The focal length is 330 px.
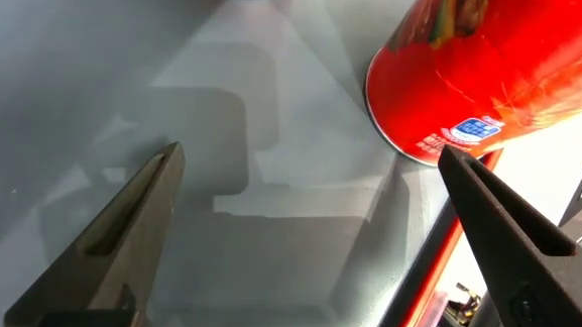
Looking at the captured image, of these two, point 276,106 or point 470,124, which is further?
point 276,106

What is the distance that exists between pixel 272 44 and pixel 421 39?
0.071 metres

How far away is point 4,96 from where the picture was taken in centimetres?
14.0

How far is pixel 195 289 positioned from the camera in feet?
0.418

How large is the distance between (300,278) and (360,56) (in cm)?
10.6

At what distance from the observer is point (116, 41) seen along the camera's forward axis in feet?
0.498

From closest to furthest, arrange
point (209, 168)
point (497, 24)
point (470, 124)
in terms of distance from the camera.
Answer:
point (497, 24) → point (470, 124) → point (209, 168)

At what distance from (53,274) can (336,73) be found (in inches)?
5.17

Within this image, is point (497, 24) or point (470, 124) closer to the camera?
point (497, 24)

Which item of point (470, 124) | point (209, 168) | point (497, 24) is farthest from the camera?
point (209, 168)

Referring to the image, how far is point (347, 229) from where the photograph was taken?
139 mm

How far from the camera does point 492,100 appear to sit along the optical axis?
10.1 centimetres

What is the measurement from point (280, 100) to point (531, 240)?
0.106 m

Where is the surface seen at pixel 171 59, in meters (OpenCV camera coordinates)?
(-0.055, -0.048, 0.152)

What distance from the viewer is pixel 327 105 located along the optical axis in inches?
6.02

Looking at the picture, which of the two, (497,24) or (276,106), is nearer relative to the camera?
(497,24)

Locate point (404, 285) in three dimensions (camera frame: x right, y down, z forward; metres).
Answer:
(0.047, 0.050, 0.135)

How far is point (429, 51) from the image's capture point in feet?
0.356

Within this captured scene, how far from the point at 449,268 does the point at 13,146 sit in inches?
7.46

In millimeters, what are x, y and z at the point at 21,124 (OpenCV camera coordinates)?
(-113, -16, 138)

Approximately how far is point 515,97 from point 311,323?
4.11 inches

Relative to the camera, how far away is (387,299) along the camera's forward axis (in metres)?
0.133

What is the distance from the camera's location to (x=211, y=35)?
6.17 inches
